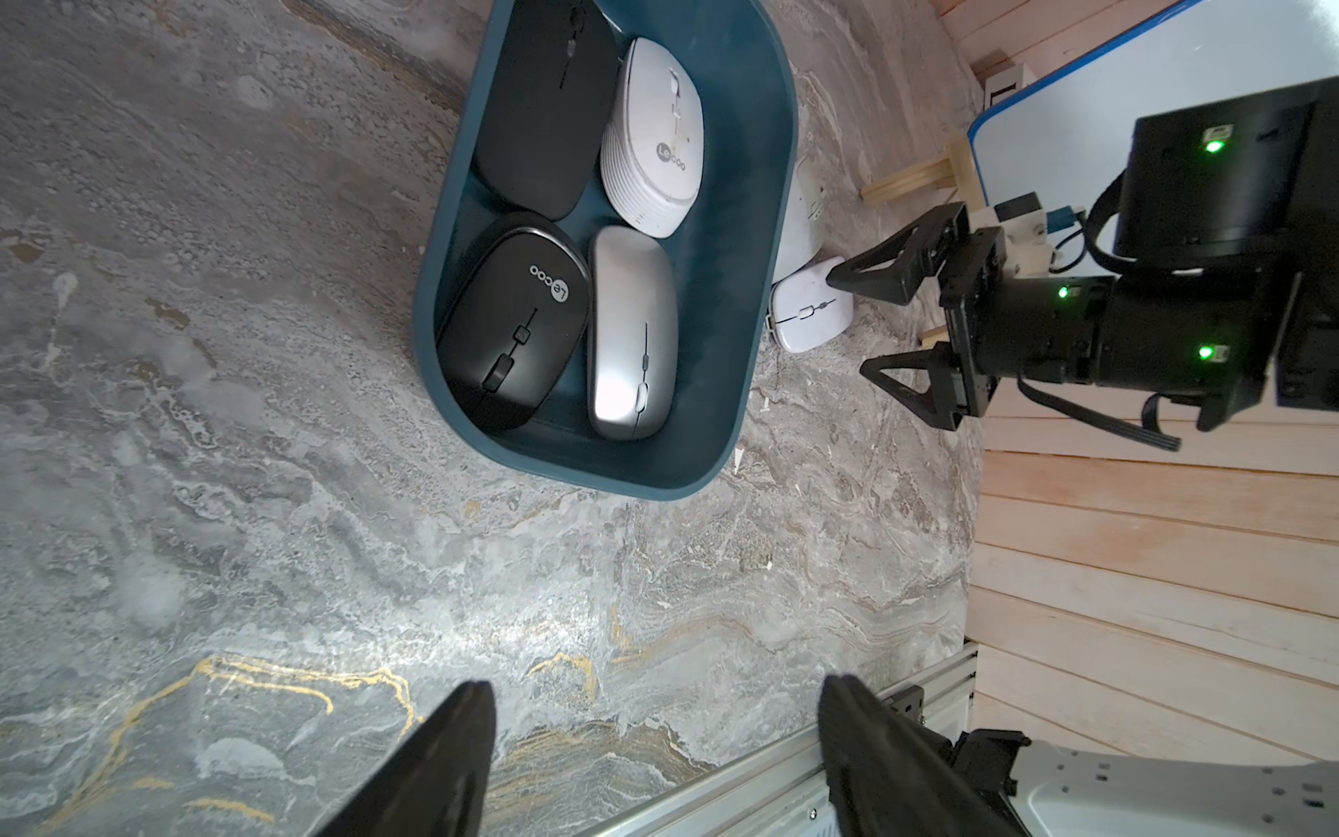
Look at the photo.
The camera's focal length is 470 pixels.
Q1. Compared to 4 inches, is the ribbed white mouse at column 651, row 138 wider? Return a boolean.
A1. False

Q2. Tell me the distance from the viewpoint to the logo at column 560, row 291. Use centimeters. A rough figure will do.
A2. Somewhere near 21 centimeters.

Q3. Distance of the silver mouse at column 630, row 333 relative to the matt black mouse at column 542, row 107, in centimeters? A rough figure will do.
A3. Looks like 10 centimeters.

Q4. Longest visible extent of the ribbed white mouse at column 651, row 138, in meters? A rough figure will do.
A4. 0.10 meters or so.

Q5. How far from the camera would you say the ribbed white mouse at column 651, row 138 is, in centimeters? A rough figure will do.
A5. The ribbed white mouse at column 651, row 138 sits about 24 centimeters away.

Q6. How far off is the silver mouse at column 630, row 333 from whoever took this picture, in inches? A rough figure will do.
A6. Its depth is about 10 inches.

